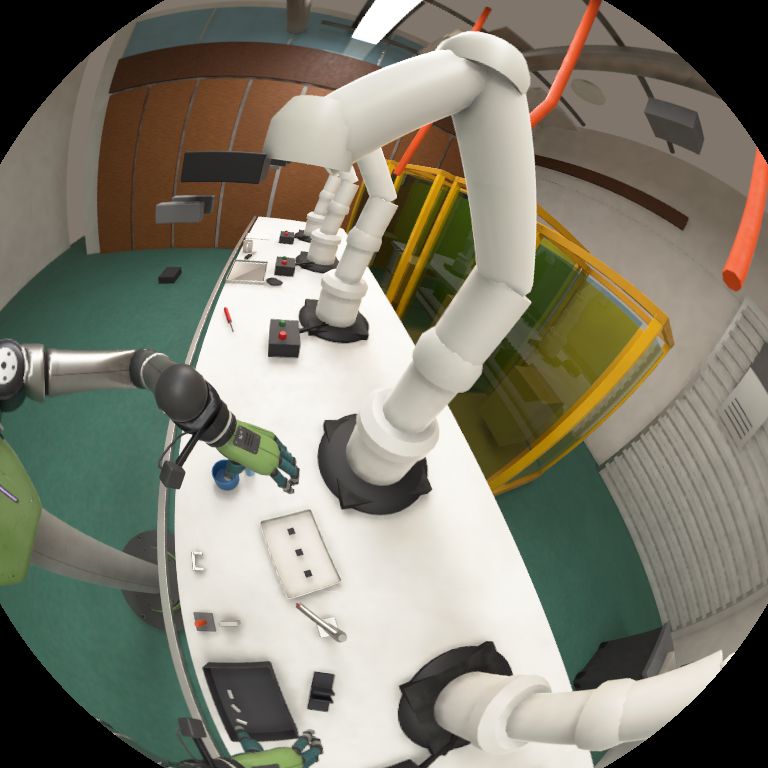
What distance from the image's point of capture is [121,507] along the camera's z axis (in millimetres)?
851

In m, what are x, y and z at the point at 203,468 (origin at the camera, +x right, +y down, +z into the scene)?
(-0.520, 0.243, 0.620)

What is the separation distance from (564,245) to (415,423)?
4.365 ft

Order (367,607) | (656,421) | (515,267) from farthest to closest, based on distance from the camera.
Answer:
(656,421), (367,607), (515,267)

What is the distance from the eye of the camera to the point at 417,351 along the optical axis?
0.548 meters

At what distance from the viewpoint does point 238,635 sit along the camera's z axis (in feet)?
1.159

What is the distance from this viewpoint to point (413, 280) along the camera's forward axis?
233.9 centimetres

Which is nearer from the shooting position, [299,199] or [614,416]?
[614,416]

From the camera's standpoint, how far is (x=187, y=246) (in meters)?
2.962

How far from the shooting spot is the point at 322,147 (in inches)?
7.24

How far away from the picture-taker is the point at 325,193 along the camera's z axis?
6.322 feet

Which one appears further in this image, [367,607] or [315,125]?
[367,607]

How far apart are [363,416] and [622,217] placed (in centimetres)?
425.2

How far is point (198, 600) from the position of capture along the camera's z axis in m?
0.373

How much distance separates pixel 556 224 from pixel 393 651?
2.154 meters

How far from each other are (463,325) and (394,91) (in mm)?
392

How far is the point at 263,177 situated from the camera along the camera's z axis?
0.219 m

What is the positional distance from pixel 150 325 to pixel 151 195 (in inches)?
99.08

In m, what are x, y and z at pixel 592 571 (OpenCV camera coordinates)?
(1.931, 1.736, 1.484)

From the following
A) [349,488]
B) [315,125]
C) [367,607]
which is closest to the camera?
[315,125]

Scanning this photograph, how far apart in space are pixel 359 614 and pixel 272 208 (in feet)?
14.400

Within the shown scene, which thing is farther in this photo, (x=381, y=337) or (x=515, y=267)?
(x=381, y=337)

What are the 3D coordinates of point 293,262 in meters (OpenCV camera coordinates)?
(-0.599, -0.804, 1.571)
